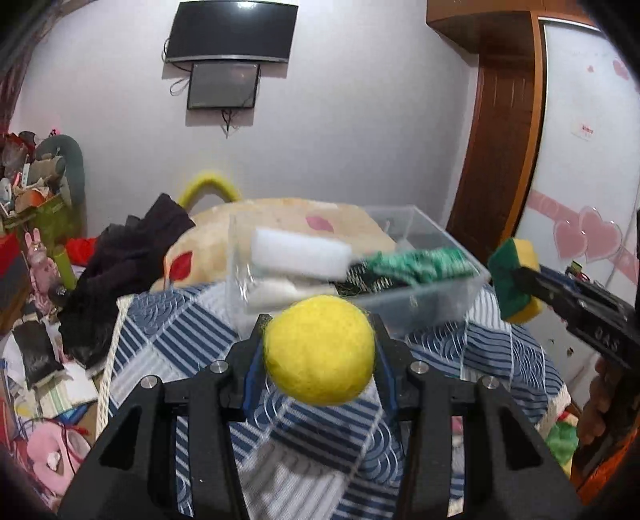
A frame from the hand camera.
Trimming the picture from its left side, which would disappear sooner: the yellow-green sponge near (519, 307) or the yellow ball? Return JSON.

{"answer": "the yellow ball"}

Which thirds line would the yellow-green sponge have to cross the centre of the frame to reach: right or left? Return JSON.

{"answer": "left"}

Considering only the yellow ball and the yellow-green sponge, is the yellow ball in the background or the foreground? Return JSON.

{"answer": "the foreground"}

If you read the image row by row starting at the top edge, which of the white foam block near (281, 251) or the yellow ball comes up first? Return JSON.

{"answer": "the white foam block"}

